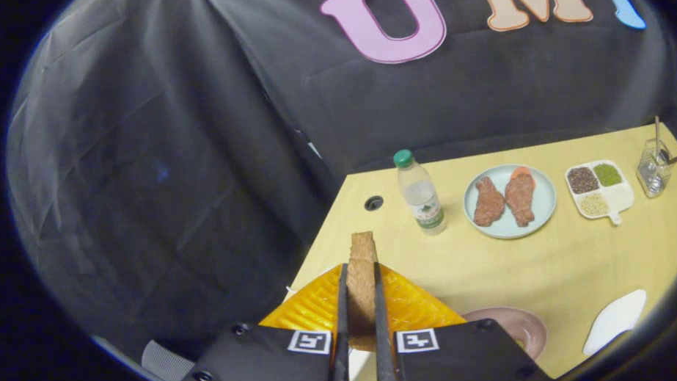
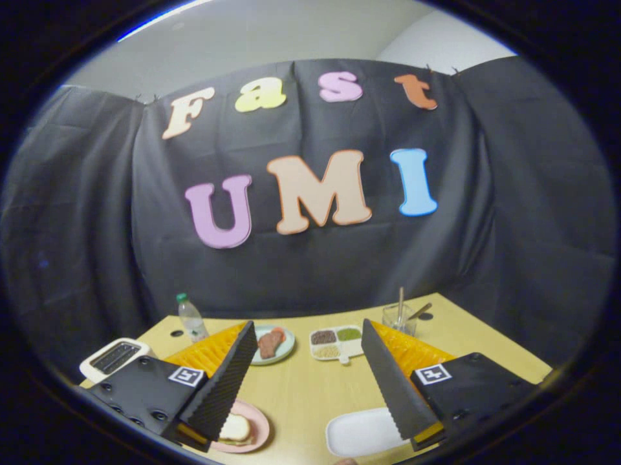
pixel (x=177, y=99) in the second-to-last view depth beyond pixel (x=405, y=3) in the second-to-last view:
123mm
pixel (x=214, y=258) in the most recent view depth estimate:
832mm
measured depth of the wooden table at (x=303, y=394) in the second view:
334mm
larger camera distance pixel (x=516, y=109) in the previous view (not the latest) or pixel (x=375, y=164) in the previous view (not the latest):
pixel (x=375, y=164) in the previous view (not the latest)
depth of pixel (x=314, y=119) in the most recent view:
784mm
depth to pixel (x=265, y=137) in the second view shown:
783mm
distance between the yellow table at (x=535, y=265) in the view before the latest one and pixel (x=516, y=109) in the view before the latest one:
500mm
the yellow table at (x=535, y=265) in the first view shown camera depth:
306mm
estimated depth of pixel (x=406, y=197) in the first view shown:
423mm
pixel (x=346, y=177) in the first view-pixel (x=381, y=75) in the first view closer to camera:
pixel (x=381, y=75) in the first view
